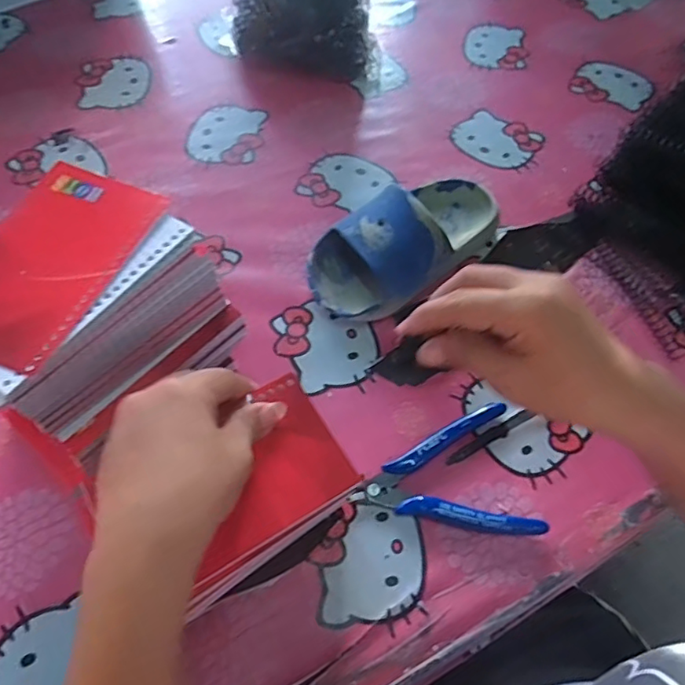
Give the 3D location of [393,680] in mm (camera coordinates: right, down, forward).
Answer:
(28, 188, 316)

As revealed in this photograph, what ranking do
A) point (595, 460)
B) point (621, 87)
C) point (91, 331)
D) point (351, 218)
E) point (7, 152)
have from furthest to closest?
1. point (621, 87)
2. point (7, 152)
3. point (351, 218)
4. point (595, 460)
5. point (91, 331)

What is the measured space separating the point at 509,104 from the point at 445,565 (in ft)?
1.49

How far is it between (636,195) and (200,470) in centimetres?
43.2

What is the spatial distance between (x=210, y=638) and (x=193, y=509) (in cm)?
13.2

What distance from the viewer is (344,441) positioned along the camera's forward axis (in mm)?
388

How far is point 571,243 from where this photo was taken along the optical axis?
474 millimetres

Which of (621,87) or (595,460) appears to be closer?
(595,460)

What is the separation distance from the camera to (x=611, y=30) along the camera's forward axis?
0.64m

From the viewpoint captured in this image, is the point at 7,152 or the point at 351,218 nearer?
the point at 351,218

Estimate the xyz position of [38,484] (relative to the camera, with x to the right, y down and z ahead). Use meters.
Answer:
(-0.195, 0.091, 0.370)

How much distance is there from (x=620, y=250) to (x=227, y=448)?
0.37 m

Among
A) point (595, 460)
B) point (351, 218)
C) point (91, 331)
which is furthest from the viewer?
point (351, 218)

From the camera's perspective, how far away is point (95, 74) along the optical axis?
579 millimetres

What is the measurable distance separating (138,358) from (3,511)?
133 mm

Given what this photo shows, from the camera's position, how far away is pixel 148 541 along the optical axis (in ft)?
0.76

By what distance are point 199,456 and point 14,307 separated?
0.14 meters

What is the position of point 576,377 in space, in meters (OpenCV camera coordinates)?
(0.117, 0.017, 0.278)

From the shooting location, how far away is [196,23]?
2.058 feet

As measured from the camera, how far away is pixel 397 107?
0.57m

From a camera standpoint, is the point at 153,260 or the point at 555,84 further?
the point at 555,84

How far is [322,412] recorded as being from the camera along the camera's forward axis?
396 millimetres

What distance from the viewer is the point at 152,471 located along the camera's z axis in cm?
24.8
